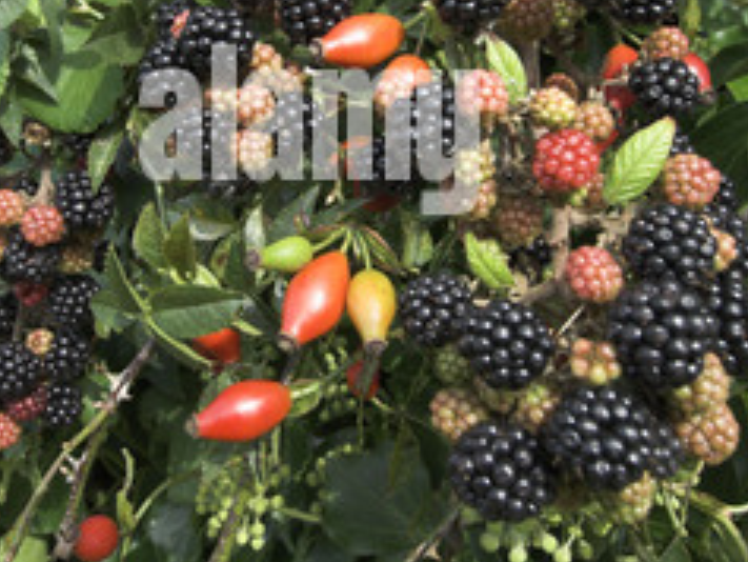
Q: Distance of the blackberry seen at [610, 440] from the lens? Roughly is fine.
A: approximately 7in
